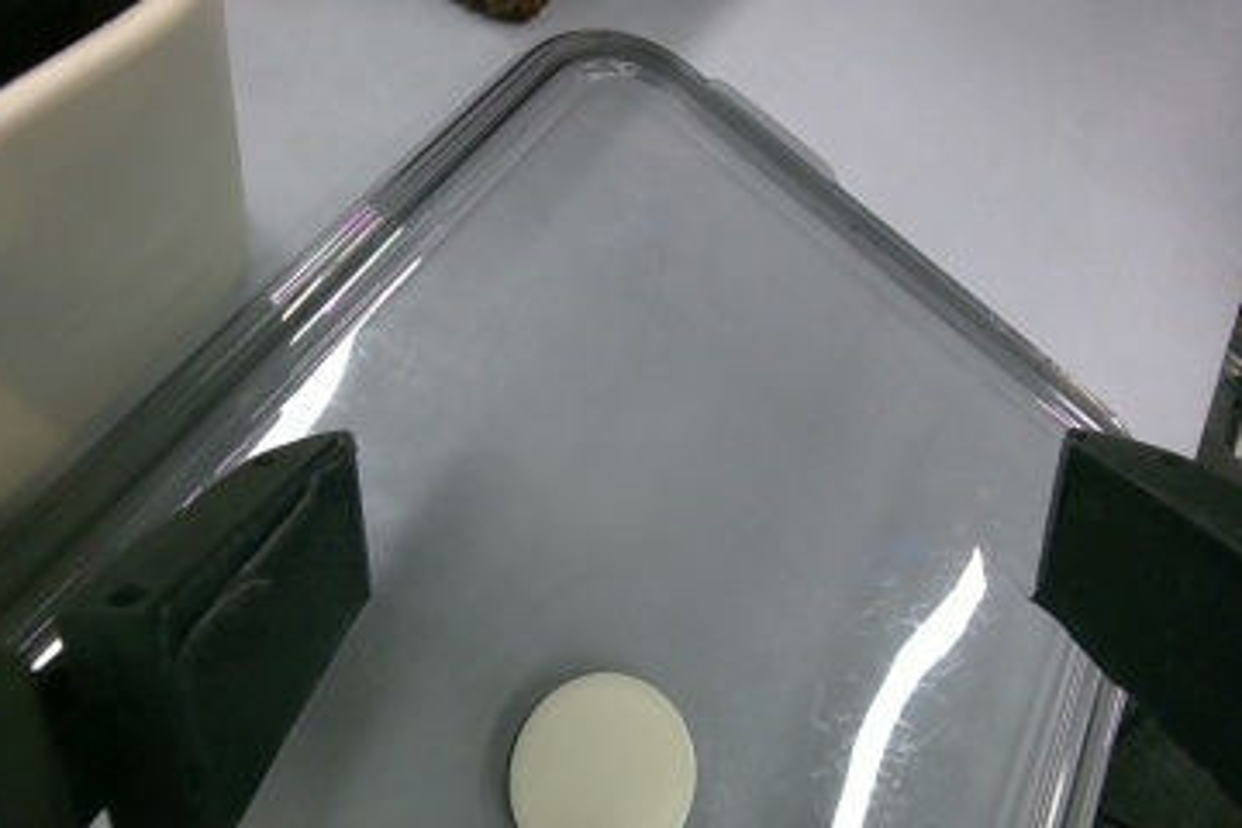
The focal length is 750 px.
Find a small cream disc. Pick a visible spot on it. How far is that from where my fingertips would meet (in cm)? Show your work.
Where the fingertips would meet: at (692, 463), depth ≈ 11.4 cm
Small cream disc: at (605, 771), depth ≈ 13.5 cm
Ahead = object depth - fingertip depth = 13.5 - 11.4 = 2.1 cm
Right of the fingertips ≈ -1.4 cm
Down from the fingertips ≈ 5.7 cm
Straight-line distance = sqrt(ahead^2 + right^2 + down^2) = sqrt(2.1^2 + (-1.4)^2 + 5.7^2) = 6.2 cm
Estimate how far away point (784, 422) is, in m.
0.175
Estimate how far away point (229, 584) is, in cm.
6.5
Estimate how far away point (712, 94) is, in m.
0.195
